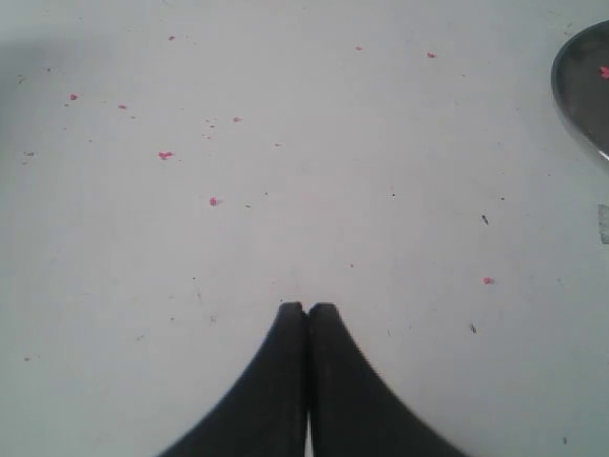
viewer distance to the point at column 179, row 76 (millimeters):
424
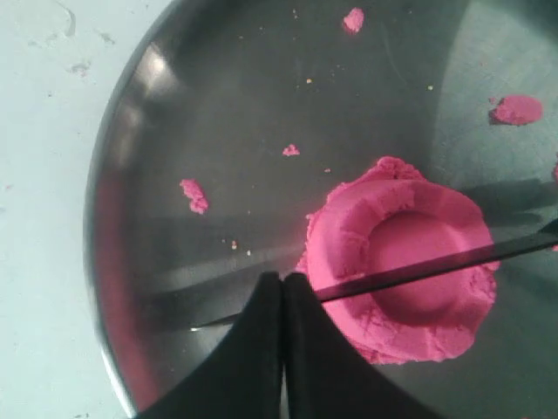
viewer distance to the point at column 323, row 22 (millimeters):
184
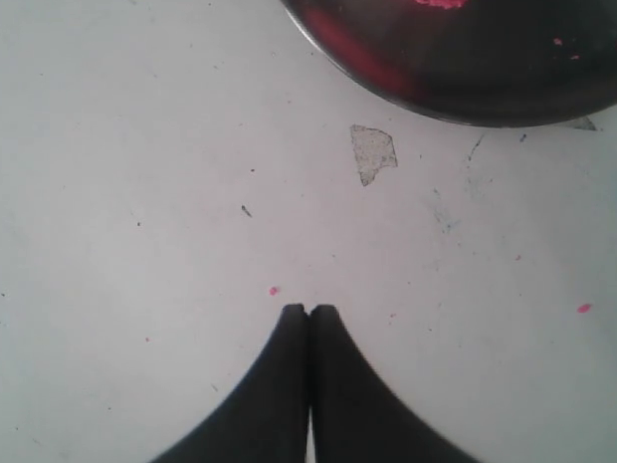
viewer distance to the point at column 571, row 195 (millimeters):
261
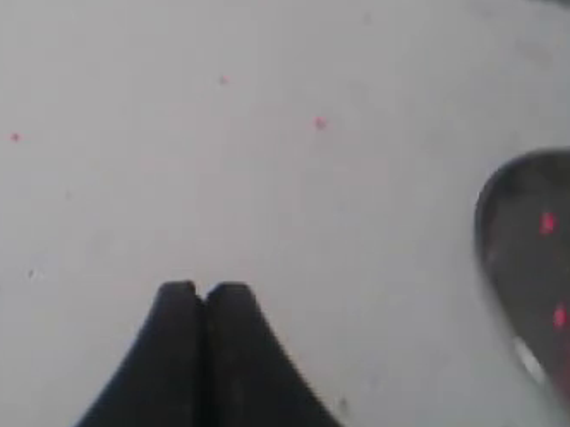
viewer distance to the point at column 527, row 78 (millimeters):
628
